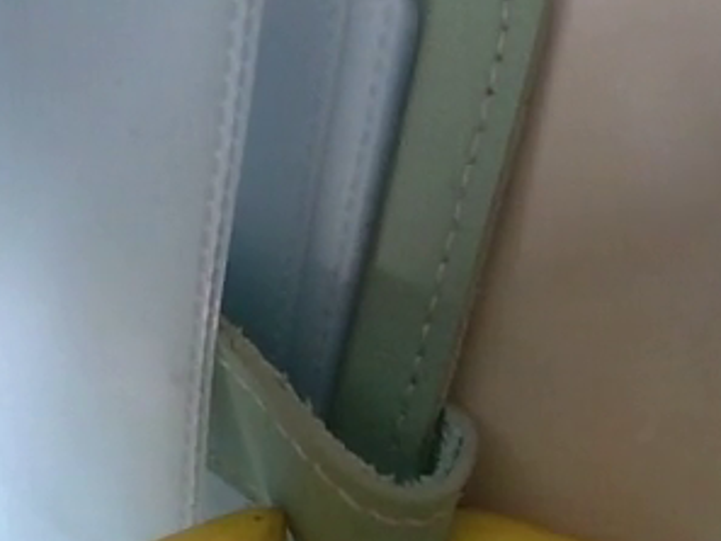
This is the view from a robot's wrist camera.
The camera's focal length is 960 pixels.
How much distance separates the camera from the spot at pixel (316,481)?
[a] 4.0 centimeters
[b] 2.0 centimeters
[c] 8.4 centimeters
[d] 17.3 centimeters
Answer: [c] 8.4 centimeters
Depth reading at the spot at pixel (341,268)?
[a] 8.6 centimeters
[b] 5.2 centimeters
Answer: [a] 8.6 centimeters
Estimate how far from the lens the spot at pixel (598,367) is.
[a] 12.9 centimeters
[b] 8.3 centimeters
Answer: [b] 8.3 centimeters
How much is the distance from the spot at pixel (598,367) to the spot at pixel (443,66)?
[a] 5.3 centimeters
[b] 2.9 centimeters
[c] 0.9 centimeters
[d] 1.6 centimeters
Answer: [b] 2.9 centimeters
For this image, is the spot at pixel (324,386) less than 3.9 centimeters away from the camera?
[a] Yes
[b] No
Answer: [b] No
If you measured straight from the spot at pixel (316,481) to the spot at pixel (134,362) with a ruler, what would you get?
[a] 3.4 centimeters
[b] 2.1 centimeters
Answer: [b] 2.1 centimeters
